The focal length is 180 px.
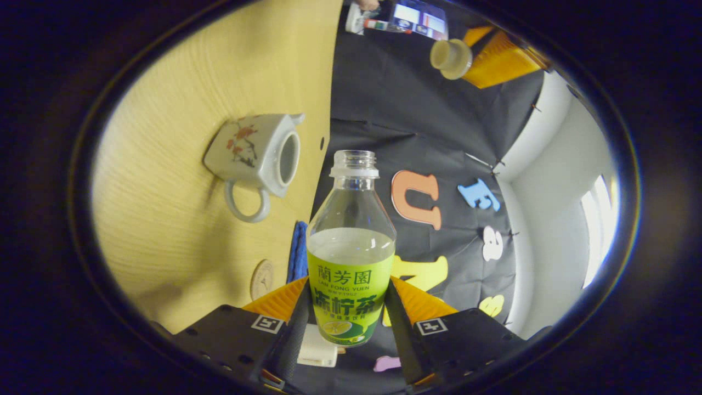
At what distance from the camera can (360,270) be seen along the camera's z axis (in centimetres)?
9.9

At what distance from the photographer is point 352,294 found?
0.102 m

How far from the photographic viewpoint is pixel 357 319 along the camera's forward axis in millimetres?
107

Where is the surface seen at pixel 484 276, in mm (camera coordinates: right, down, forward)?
(750, 478, 703)

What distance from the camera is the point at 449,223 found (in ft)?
2.733

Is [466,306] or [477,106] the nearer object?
[466,306]

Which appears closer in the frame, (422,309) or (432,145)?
(422,309)

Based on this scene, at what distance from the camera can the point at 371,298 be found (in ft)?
0.350

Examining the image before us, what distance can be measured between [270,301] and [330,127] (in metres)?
0.987

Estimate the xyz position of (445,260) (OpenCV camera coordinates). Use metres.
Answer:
(0.446, 0.320, 0.717)

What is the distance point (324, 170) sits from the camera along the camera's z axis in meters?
0.809

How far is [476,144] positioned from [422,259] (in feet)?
3.384

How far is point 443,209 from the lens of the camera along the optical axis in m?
0.867

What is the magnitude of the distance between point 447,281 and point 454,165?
2.720 ft

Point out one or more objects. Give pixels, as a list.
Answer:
- teapot lid (451, 57)
- water bottle (351, 247)
- coaster (262, 279)

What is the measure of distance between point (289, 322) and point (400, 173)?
0.904 metres

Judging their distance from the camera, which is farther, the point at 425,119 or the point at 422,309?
the point at 425,119

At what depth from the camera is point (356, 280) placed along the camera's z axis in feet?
0.328
